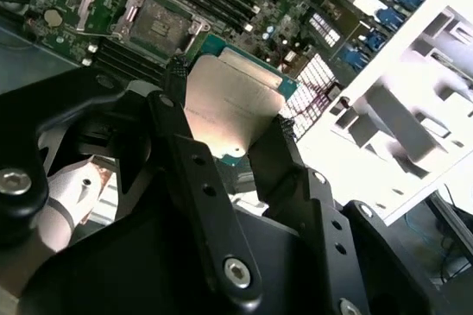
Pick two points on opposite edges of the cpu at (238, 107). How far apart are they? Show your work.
True span ≈ 4.1 cm
Edges: (189, 73), (266, 127)
Span in pixels = √((266 - 189)² + (127 - 73)²) = 94 px
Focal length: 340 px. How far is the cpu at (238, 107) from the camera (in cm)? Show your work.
Depth = focal length · true span / span in pixels = 340 · 4.1 / 94 = 14.8 cm
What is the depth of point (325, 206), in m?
0.10
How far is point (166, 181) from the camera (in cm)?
8.6
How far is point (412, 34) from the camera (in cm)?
25.7
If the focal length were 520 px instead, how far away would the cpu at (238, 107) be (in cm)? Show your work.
Depth = focal length · true span / span in pixels = 520 · 4.1 / 94 = 22.7 cm
